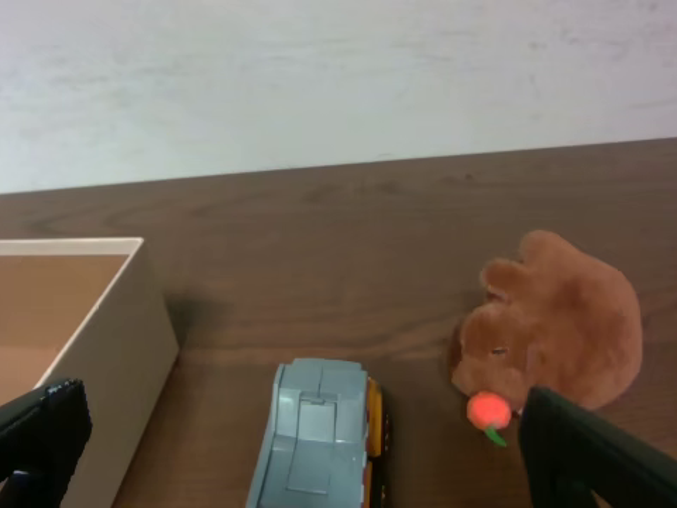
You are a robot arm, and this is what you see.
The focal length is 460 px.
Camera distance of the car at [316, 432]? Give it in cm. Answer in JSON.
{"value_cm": 20.5}
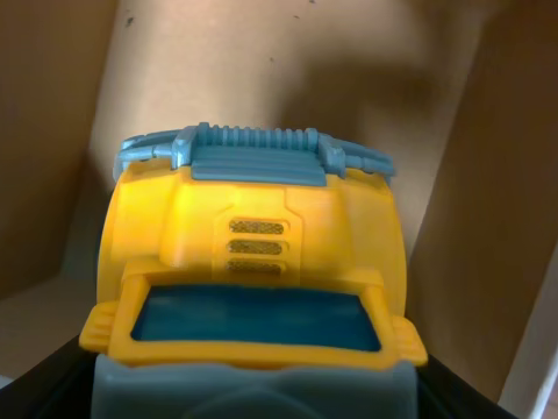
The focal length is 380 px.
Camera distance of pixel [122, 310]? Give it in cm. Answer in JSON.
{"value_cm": 6.4}
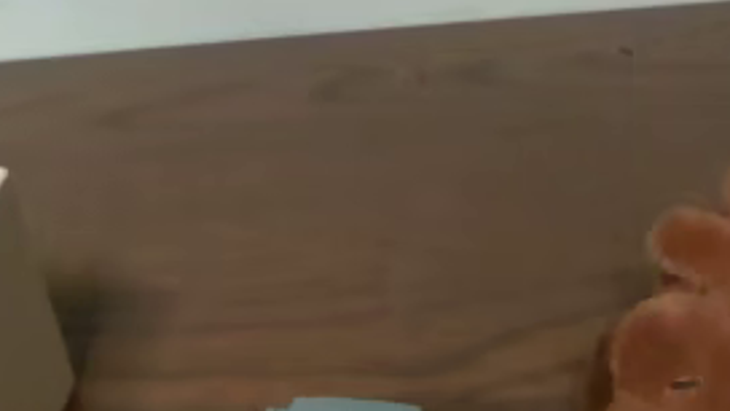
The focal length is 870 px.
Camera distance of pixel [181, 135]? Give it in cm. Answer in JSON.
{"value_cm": 50.6}
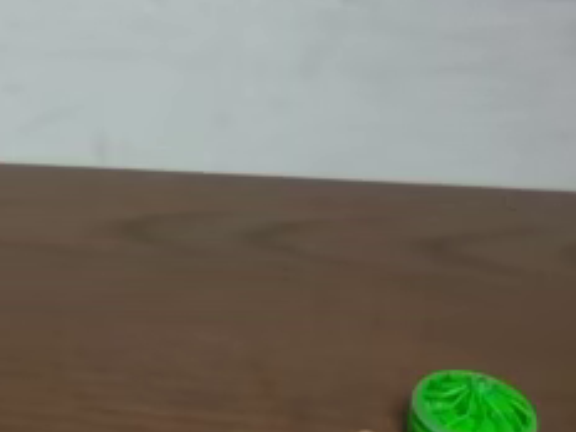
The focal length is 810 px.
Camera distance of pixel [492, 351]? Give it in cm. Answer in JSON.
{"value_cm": 44.6}
